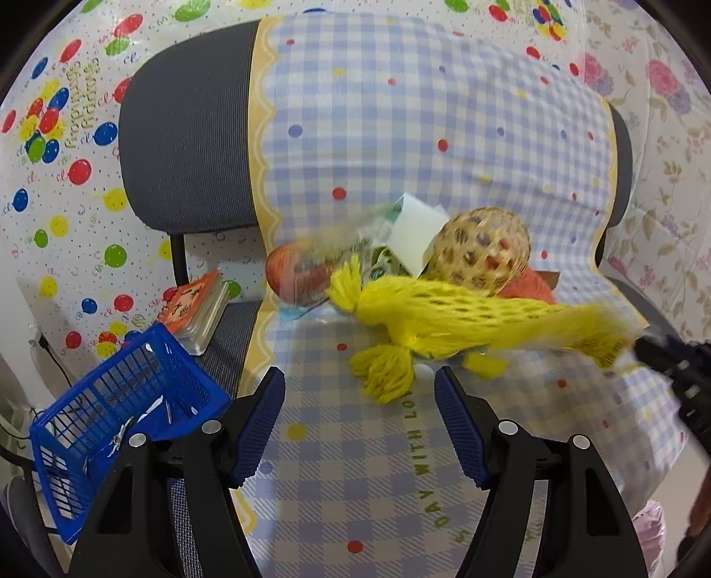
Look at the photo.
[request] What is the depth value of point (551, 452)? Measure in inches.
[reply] 2.4
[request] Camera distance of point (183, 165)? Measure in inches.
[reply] 9.1
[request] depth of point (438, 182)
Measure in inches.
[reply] 11.0
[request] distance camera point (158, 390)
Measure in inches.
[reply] 7.2
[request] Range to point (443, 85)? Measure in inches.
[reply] 8.7
